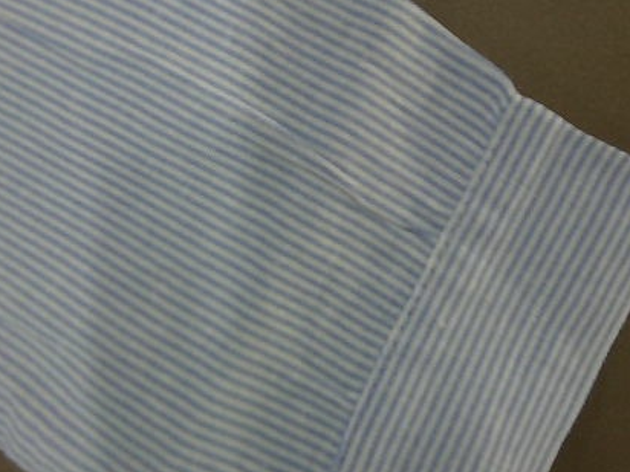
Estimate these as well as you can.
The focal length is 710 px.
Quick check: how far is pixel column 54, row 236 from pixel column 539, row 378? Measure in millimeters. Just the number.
113
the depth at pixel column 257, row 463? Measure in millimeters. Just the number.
156
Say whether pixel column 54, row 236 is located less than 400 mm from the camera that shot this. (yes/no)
yes
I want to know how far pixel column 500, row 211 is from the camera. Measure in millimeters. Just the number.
152
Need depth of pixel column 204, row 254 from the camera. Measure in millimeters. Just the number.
160
